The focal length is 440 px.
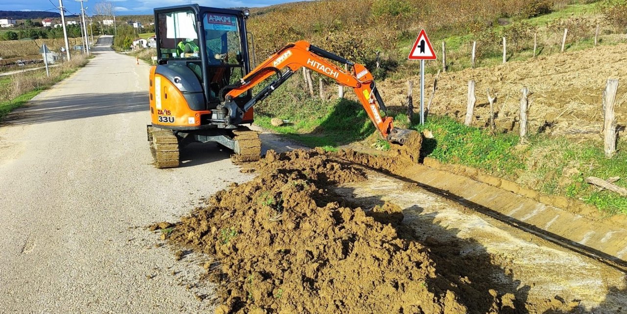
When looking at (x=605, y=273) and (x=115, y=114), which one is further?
(x=115, y=114)

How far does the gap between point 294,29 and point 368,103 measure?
18.4 m

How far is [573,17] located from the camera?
27.5 m

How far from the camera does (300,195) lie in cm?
581

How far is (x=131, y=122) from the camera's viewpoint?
14.1m

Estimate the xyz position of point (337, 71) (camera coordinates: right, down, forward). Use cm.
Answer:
(47, -164, 838)

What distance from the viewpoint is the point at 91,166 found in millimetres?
9055

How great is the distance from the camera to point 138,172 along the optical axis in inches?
336

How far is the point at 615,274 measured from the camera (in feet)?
14.9

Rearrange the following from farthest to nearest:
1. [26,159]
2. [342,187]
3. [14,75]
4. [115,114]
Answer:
[14,75], [115,114], [26,159], [342,187]

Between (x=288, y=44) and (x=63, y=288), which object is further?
(x=288, y=44)

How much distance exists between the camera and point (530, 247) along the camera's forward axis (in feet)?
16.7

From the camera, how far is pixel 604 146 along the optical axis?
714cm

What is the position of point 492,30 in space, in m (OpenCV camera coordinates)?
(9.89, -6.99, 24.11)

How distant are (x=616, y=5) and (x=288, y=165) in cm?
2715

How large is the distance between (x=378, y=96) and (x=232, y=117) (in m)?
2.94

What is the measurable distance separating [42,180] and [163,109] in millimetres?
2587

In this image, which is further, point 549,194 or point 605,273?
point 549,194

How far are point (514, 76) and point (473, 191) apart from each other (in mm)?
9733

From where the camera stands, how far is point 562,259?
15.9 ft

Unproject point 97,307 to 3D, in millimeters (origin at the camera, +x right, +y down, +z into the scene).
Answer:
(-2089, 1458, 4215)

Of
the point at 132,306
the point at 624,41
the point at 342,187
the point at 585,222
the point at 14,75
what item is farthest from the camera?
the point at 14,75

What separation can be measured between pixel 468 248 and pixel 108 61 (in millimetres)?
50235
